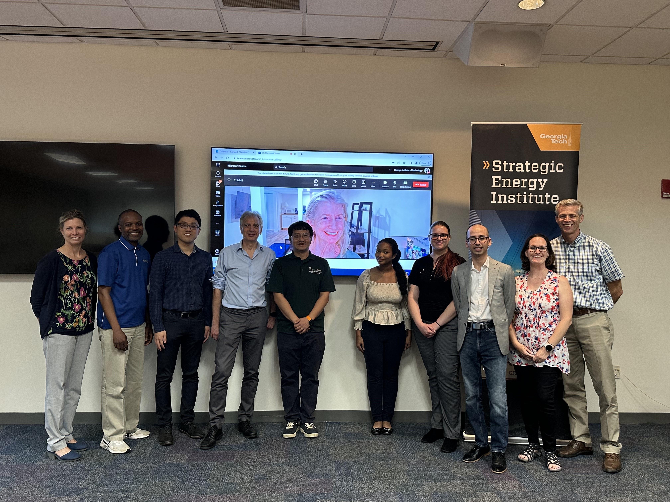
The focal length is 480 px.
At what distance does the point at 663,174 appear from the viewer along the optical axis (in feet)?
13.8

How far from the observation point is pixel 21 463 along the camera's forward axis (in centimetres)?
316

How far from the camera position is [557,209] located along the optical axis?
3.43m

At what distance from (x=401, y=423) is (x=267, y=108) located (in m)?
2.87

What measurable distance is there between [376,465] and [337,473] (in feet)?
0.97

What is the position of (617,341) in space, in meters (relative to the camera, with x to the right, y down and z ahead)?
(2.46, 0.79, 4.19)

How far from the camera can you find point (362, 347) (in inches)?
153

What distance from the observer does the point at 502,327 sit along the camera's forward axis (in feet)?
10.2

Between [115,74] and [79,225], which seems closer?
[79,225]

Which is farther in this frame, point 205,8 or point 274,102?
point 274,102

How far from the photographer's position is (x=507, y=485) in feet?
9.57

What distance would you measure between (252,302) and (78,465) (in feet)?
5.04

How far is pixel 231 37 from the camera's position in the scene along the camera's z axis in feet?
12.4

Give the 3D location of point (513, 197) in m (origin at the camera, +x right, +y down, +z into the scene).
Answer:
(1.37, -0.41, 3.69)

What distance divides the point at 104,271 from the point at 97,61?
186 cm

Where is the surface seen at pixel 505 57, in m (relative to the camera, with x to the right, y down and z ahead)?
(1.29, -1.46, 3.62)

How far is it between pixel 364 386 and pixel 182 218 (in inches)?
79.9

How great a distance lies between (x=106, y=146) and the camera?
3879 millimetres

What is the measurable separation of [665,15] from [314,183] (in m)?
2.76

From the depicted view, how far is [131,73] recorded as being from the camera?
3959 millimetres
